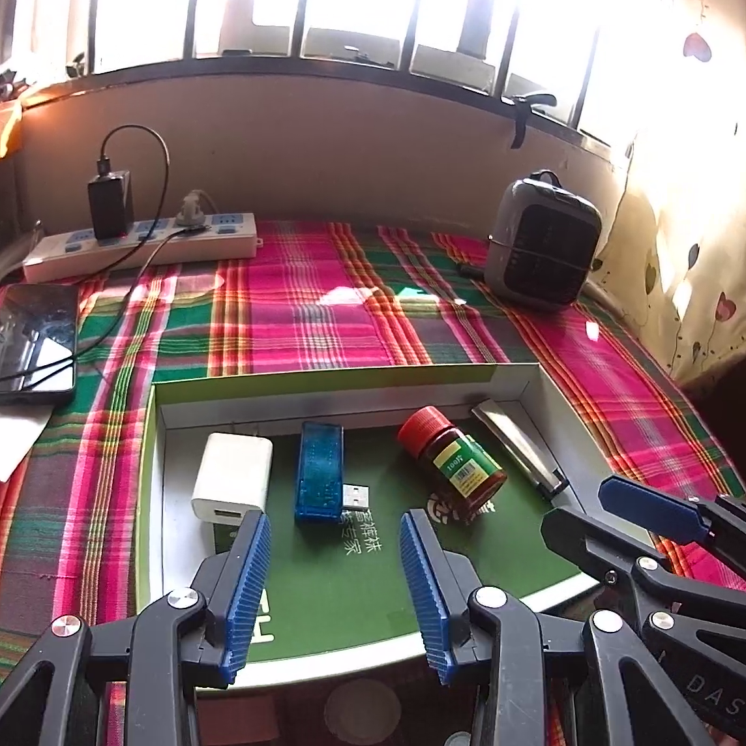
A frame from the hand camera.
Consider two claims. First: the phone is farther from the lens than the power strip. Second: the power strip is farther from the lens than the phone. Which one is correct, the first claim or the second claim?
The second claim.
If objects are stored in an array ordered by image column, with index 0 at the left, which gets index 0: the phone or the power strip?
The phone.
If someone said the phone is farther from the camera than the power strip, would they be wrong or right?
Wrong.
If a flashlight at the power strip were aimed straight at the phone, which way across the photo would its beam point, right or left?
Left.
